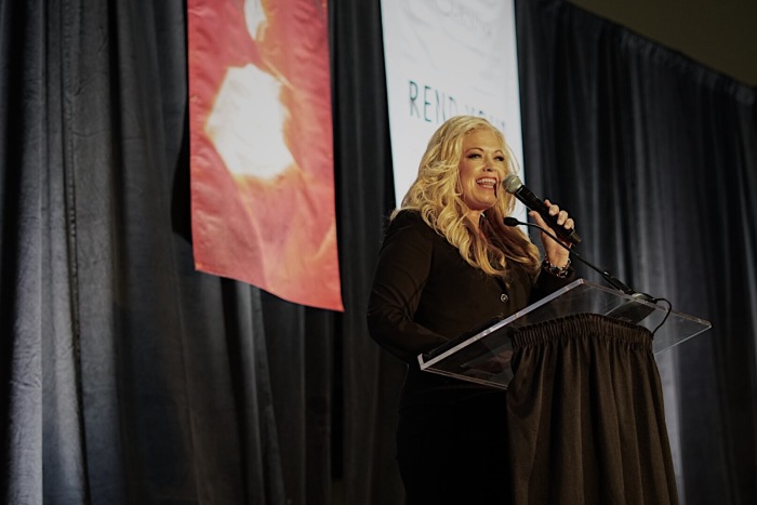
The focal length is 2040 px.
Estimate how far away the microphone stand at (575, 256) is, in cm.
462.6
